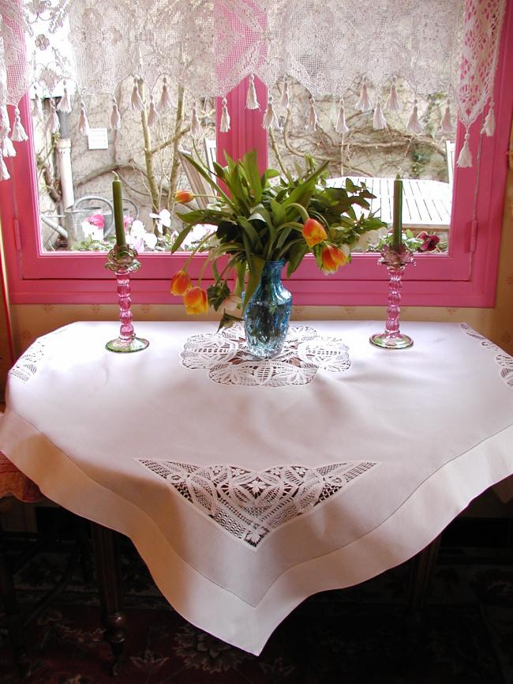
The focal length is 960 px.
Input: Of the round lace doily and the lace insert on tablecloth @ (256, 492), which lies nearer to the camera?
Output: The lace insert on tablecloth.
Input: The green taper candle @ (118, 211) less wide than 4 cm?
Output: Yes.
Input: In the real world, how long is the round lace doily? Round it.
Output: 35 cm.
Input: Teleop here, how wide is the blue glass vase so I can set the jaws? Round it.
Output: 9 cm.
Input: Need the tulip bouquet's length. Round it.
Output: 43 cm.
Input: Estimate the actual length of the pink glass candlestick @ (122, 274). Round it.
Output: 23 cm.
